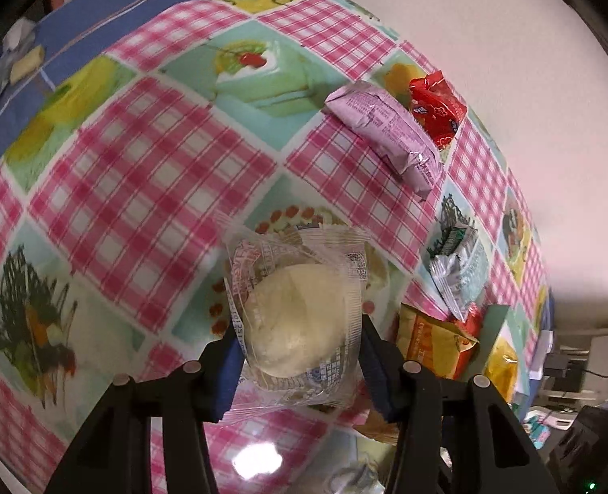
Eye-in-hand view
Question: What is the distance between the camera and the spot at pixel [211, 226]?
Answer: About 4.8 inches.

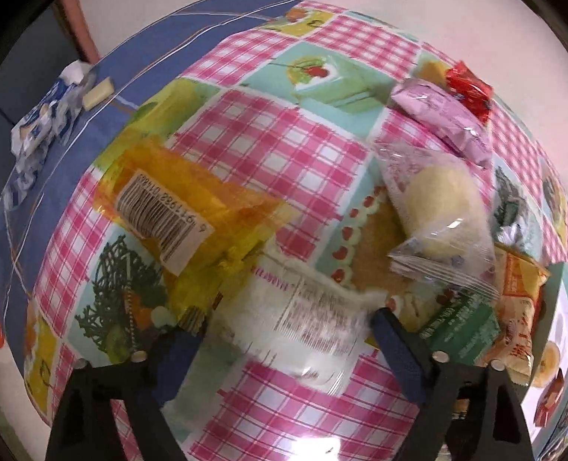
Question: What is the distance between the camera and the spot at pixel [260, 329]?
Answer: About 3.7 inches.

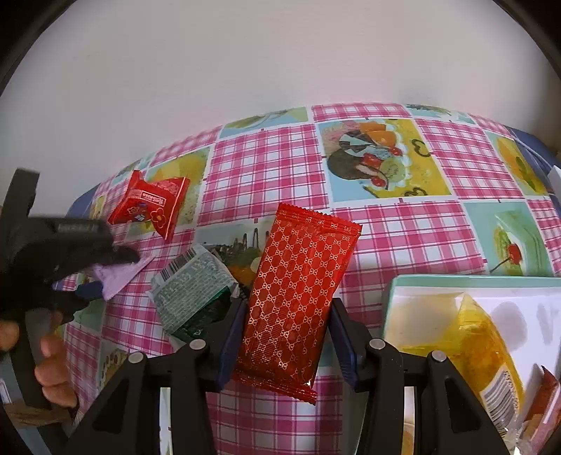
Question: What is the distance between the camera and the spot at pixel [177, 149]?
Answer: About 10.1 inches.

